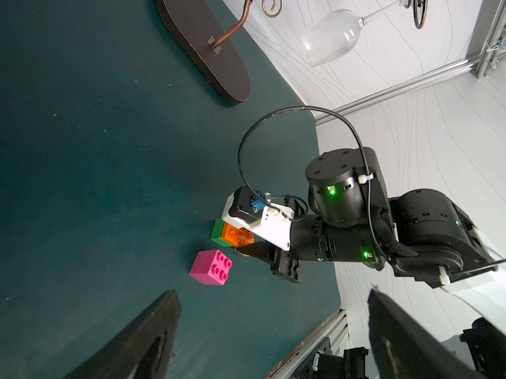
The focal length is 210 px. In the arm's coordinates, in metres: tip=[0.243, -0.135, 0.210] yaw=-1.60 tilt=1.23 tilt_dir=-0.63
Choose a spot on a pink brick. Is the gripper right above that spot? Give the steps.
Pink brick: at (212, 265)
Going straight down, the gripper lands at: (88, 294)
Gap right in the image ≈ 0.107 m
Gap up in the image ≈ 0.028 m
Image right, in the arm's axes = (cos(yaw), sin(yaw)) = (cos(-1.60), sin(-1.60)) = (-0.029, -1.000)
Image up, in the arm's axes = (-sin(yaw), cos(yaw)) = (1.000, -0.029)
Move = gap right * image right + gap up * image up = 0.107 * (-0.029, -1.000) + 0.028 * (1.000, -0.029) = (0.025, -0.108) m
New position = tip + move = (0.243, -0.135) + (0.025, -0.108) = (0.268, -0.243) m
Distance to move = sqrt(0.025^2 + (-0.108)^2) = 0.111 m
Lined up (within 0.02 m)? 0.111 >= 0.02, so no
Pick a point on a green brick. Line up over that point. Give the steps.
Green brick: at (218, 233)
Going straight down, the gripper lands at: (88, 294)
Gap right in the image ≈ 0.131 m
Gap up in the image ≈ 0.072 m
Image right, in the arm's axes = (cos(yaw), sin(yaw)) = (cos(-1.60), sin(-1.60)) = (-0.029, -1.000)
Image up, in the arm's axes = (-sin(yaw), cos(yaw)) = (1.000, -0.029)
Move = gap right * image right + gap up * image up = 0.131 * (-0.029, -1.000) + 0.072 * (1.000, -0.029) = (0.068, -0.133) m
New position = tip + move = (0.243, -0.135) + (0.068, -0.133) = (0.311, -0.268) m
Distance to move = sqrt(0.068^2 + (-0.133)^2) = 0.149 m
Already lined up (within 0.02 m)? 0.149 >= 0.02, so no
